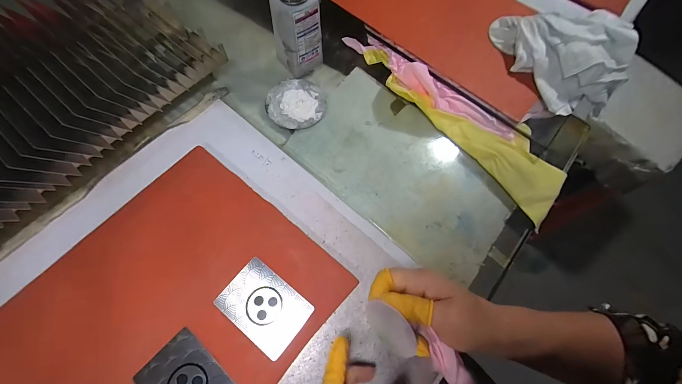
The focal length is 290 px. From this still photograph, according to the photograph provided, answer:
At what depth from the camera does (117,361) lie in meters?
0.282

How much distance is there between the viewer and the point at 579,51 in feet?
1.239

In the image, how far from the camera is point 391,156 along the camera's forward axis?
40.1 cm

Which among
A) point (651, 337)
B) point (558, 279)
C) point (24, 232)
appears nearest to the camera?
point (651, 337)

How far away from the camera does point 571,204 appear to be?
120.0 centimetres

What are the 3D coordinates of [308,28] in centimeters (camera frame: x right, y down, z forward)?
(-4.2, -20.9, 37.3)

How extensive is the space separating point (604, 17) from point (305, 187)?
46.0 cm

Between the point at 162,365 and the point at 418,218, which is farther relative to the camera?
the point at 418,218

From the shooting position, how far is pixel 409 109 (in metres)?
0.436

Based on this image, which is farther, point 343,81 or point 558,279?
point 558,279

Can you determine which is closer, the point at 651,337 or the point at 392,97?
the point at 651,337

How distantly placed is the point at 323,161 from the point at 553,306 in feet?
4.293

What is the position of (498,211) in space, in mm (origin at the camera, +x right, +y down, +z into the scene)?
(206, 26, 382)

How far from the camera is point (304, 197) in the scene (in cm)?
36.3

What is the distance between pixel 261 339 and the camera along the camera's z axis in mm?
295

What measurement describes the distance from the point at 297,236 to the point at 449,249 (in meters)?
0.187

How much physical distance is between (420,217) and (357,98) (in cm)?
19.6

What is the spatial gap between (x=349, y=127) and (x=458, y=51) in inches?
8.67

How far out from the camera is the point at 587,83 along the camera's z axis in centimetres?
40.8

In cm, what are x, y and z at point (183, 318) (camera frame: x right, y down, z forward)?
(-16.2, 12.9, 30.0)

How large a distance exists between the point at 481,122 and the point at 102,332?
1.670 ft

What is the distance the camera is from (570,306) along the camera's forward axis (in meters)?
1.161

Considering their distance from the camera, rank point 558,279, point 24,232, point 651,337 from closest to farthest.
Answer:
point 651,337 < point 24,232 < point 558,279
